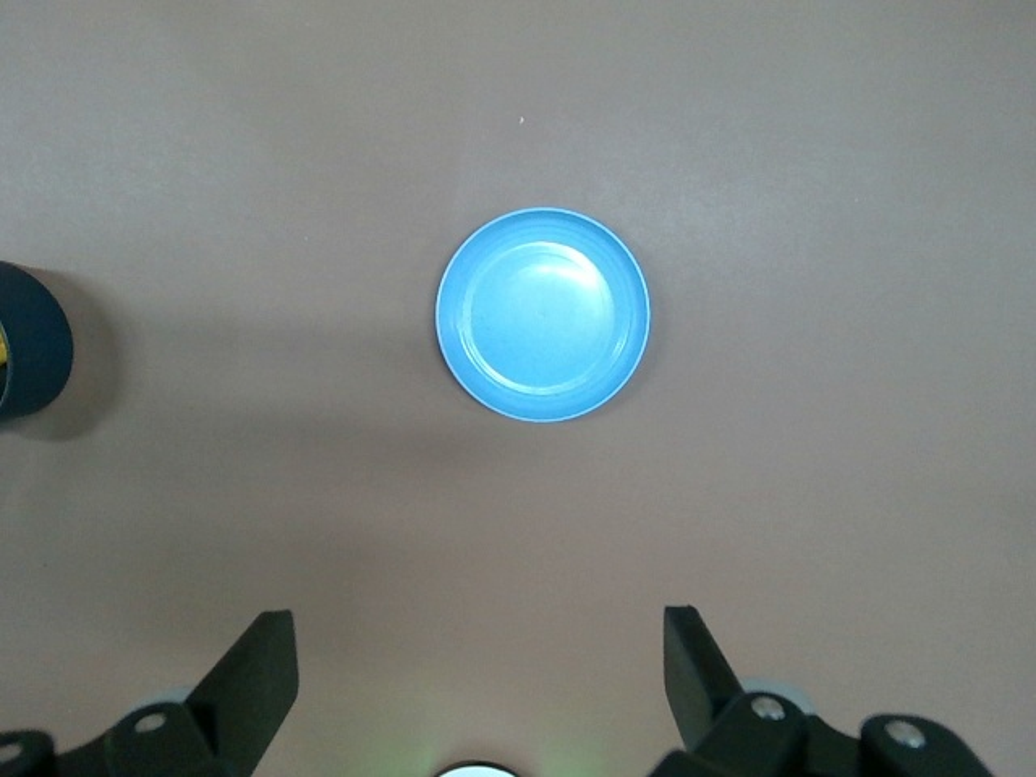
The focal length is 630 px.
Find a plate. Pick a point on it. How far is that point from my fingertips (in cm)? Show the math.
Where the fingertips would meet: pixel (480, 619), depth ≈ 16.4 cm
Plate: pixel (541, 306), depth ≈ 59.5 cm
Ahead = object depth - fingertip depth = 59.5 - 16.4 = 43.1 cm
Right of the fingertips ≈ 2.9 cm
Down from the fingertips ≈ -14.0 cm
Straight-line distance = sqrt(ahead^2 + right^2 + down^2) = sqrt(43.1^2 + 2.9^2 + (-14.0)^2) = 45.4 cm
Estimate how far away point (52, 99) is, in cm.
58.1
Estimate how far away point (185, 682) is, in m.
0.701
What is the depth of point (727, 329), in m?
0.596
